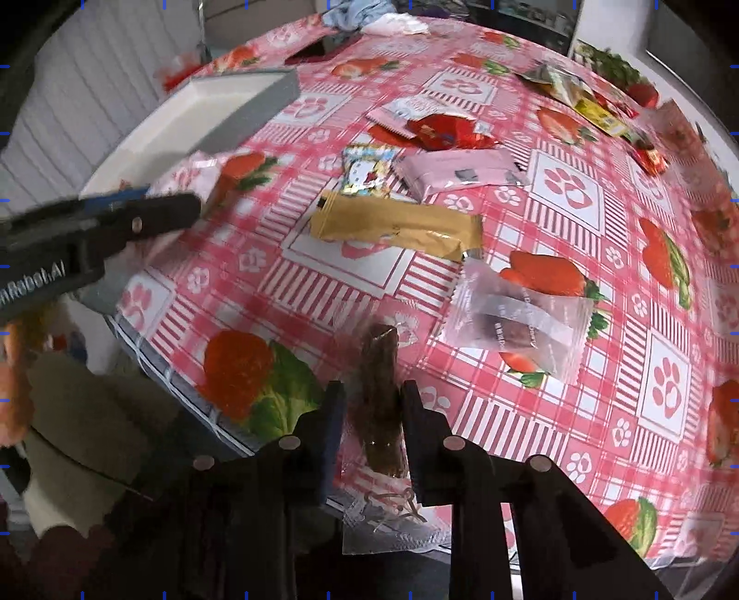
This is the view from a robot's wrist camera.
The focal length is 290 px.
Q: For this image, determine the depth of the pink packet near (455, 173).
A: 0.162 metres
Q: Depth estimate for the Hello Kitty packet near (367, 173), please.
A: 0.167 metres
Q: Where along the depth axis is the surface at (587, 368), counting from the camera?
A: 0.129 metres
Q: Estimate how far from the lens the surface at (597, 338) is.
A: 0.134 metres
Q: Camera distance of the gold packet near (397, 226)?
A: 0.146 metres
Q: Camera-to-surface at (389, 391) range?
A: 0.122 metres
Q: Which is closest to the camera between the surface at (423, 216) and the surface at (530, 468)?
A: the surface at (530, 468)
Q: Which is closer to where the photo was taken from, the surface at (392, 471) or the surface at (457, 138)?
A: the surface at (392, 471)
